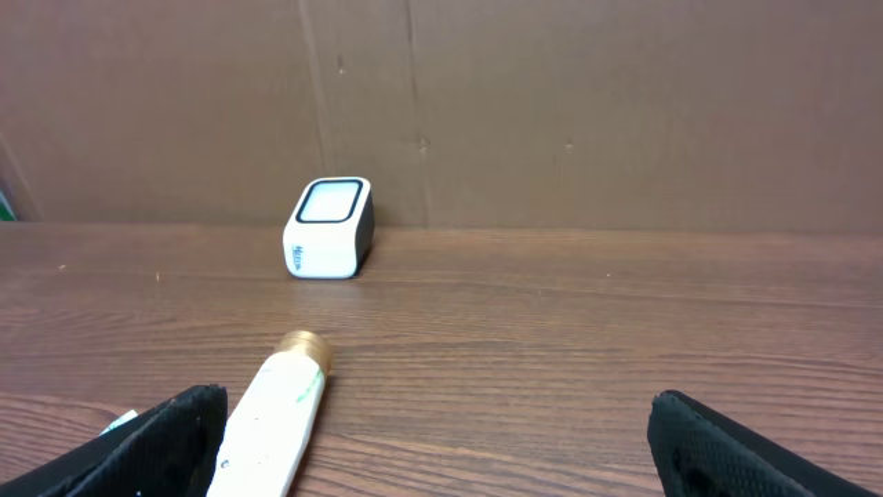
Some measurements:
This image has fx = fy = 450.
**As pictured, are the gripper fingers to the left or the right of the white tube?
Options: left | right**
right

**Looking at the white barcode scanner, would the white tube have to come closer to the camera or go farther from it to end up there?
Options: farther | closer**
farther

**Are the fingertips left or right of the white barcode scanner from this viewpoint?
Options: left | right**
right

